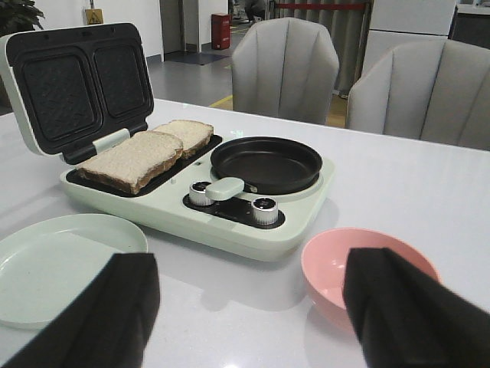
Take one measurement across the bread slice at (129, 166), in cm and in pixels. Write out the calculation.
Actual size ~ 13.2 cm
Edge pixels: (101, 182), (179, 139)
Size in the image = sqrt((179 - 101)**2 + (182 - 139)**2) = 89 px
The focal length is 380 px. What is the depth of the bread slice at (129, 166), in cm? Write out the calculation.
Depth = focal length * actual size / size in the image = 380 * 13.2 / 89 = 56.4 cm
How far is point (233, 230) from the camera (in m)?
0.425
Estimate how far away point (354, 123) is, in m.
1.250
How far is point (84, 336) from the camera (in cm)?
7.3
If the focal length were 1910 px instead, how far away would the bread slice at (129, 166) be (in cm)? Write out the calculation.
Depth = focal length * actual size / size in the image = 1910 * 13.2 / 89 = 283.3 cm
